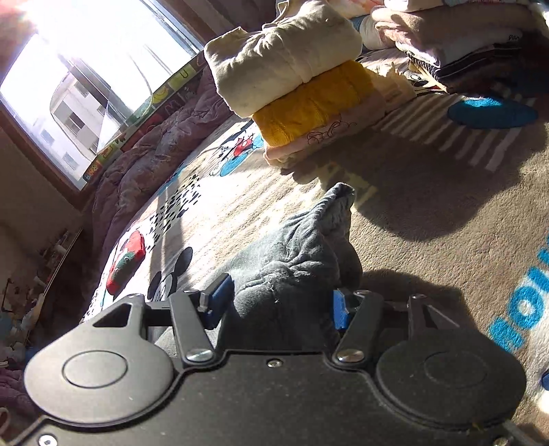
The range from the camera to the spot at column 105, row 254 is 126.7 cm.
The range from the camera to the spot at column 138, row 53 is 119.5 cm.
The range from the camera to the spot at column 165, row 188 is 105.3 cm.
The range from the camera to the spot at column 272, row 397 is 4.8 cm.
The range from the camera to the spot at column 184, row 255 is 44.6 cm.
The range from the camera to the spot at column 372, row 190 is 26.5 cm.
